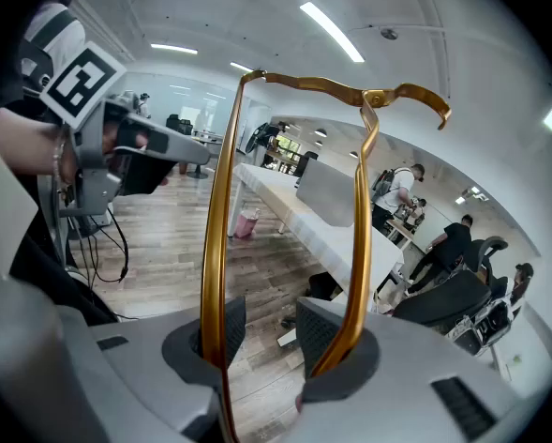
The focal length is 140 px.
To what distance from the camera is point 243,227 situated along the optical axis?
1.631m

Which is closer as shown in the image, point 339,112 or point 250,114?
point 339,112

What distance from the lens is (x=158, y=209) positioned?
64.22 inches

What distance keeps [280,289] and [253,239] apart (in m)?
0.727

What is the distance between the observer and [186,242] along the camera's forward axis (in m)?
1.380

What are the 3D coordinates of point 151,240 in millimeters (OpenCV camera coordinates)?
(-1321, 197, 1189)

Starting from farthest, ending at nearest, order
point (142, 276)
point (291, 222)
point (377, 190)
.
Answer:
point (377, 190) → point (142, 276) → point (291, 222)

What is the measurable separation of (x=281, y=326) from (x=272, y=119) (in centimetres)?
741.7

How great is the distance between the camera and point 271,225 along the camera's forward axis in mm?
2186

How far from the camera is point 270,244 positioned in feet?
5.882

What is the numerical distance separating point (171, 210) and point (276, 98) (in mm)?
6510

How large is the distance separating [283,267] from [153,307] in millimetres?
1272

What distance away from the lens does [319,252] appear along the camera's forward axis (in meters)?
0.559

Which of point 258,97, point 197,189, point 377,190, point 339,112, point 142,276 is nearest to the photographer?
point 142,276

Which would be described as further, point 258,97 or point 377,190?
point 258,97

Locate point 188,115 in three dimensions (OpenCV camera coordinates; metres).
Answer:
(-3.423, -4.277, 4.353)

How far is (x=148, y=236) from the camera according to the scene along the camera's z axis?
122.2 centimetres

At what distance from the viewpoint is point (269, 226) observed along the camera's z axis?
2153 mm

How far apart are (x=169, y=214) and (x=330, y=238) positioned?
1.993m

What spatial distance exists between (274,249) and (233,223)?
58.3 cm

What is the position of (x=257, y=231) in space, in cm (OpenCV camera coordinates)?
(-25.9, 13.6, 193.9)

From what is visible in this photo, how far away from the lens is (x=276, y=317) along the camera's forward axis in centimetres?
100.2

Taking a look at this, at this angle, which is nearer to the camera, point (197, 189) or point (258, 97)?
point (197, 189)
